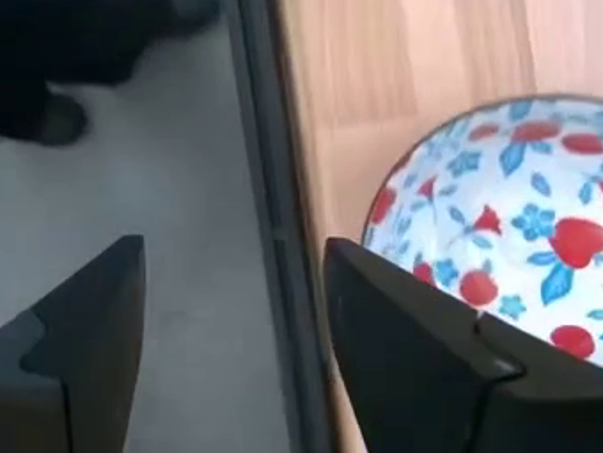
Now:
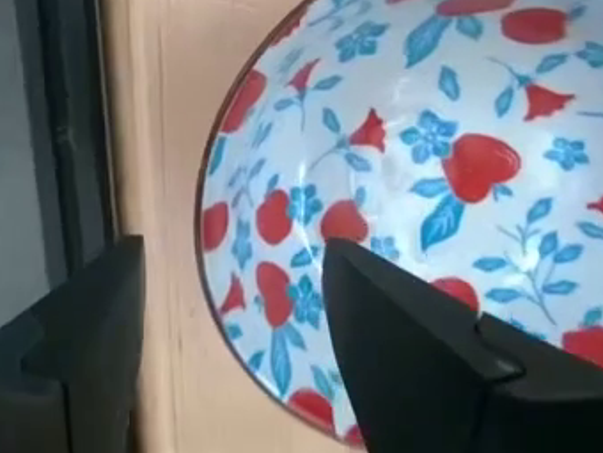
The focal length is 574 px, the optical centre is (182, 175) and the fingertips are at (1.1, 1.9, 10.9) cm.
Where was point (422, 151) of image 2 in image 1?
[531, 233]
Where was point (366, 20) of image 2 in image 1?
[462, 151]
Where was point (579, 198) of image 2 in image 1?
out of view
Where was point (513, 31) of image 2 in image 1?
[572, 148]
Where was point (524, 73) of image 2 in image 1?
[593, 174]
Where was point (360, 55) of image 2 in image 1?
[468, 171]
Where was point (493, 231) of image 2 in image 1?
[599, 289]
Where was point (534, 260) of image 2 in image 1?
out of view
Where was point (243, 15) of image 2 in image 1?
[388, 153]
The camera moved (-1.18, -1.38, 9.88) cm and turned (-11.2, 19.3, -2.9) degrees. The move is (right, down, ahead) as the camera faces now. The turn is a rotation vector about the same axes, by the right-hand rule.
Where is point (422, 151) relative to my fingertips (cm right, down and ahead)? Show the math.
In image 1: (531, 233)
Lens distortion: small
Corrected for the turn = (531, 233) rotated by (11.2, -19.3, 2.9) degrees = (303, 130)
Parallax in x = 303 - 422 = -119 px
Pixels from centre = 303 - 182 = 121 px
Depth = (focal length * move right - pixels from centre * move ahead) / parallax = (574 * (-1.18) - 121 * 9.88) / (-119) = (-677.32 - 1195.48) / (-119) = -1872.8 / (-119) = 15.7 cm
Right of the camera = (x - centre x) * depth / focal length = (422 - 182) * 15.7 / 574 = 6.6 cm
Down from the camera = (y - centre y) * depth / focal length = (151 - 175) * 15.7 / 574 = -0.7 cm
From the fingertips = (right, down, depth) - fingertips = (6.6, -0.7, 15.7) - (1.1, 1.9, 10.9) = (5.5, -2.6, 4.8) cm
If I closed now, would that point be between the fingertips? no
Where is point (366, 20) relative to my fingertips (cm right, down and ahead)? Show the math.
In image 1: (462, 151)
Lens distortion: small
Corrected for the turn = (462, 151) rotated by (11.2, -19.3, 2.9) degrees = (256, 52)
Parallax in x = 256 - 366 = -110 px
Pixels from centre = 256 - 182 = 74 px
Depth = (focal length * move right - pixels from centre * move ahead) / parallax = (574 * (-1.18) - 74 * 9.88) / (-110) = (-677.32 - 731.12) / (-110) = -1408.44 / (-110) = 12.8 cm
Right of the camera = (x - centre x) * depth / focal length = (366 - 182) * 12.8 / 574 = 4.1 cm
Down from the camera = (y - centre y) * depth / focal length = (20 - 175) * 12.8 / 574 = -3.5 cm
From the fingertips = (right, down, depth) - fingertips = (4.1, -3.5, 12.8) - (1.1, 1.9, 10.9) = (3.0, -5.4, 1.9) cm
If I closed now, would that point be between the fingertips? no
